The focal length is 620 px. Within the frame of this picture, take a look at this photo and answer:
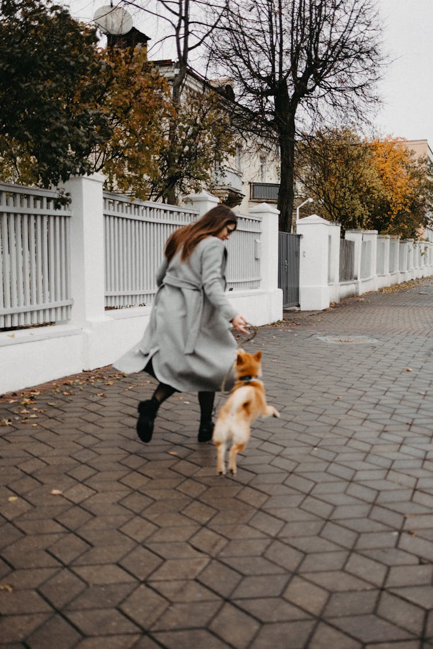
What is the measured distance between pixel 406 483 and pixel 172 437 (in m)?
1.89

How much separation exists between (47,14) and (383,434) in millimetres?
5355

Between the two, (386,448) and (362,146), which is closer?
(386,448)

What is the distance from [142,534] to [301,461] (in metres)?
1.53

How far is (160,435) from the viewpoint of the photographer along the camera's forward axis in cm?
511

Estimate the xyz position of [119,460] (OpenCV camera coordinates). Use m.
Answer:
(-0.70, 0.98, 4.50)

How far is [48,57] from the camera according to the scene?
21.1ft

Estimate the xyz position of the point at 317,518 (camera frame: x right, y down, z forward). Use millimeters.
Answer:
(571, 1103, 3531)

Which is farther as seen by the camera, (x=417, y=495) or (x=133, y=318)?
(x=133, y=318)

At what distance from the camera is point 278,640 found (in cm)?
243

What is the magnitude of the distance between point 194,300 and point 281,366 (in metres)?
4.13

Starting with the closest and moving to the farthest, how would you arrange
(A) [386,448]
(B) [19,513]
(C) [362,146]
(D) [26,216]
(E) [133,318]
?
(B) [19,513] < (A) [386,448] < (D) [26,216] < (E) [133,318] < (C) [362,146]

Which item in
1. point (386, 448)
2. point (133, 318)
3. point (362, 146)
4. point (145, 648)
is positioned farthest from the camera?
point (362, 146)

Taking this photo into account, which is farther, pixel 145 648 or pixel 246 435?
pixel 246 435

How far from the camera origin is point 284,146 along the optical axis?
19000 millimetres

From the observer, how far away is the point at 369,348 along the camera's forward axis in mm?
9906

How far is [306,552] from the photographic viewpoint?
313cm

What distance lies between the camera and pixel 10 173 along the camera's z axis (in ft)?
30.7

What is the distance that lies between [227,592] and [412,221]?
105ft

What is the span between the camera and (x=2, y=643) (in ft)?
7.95

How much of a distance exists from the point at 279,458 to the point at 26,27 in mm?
4902

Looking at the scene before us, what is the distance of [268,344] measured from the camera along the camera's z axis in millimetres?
10453

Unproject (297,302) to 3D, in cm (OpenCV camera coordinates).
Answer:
(218, -61, 1684)
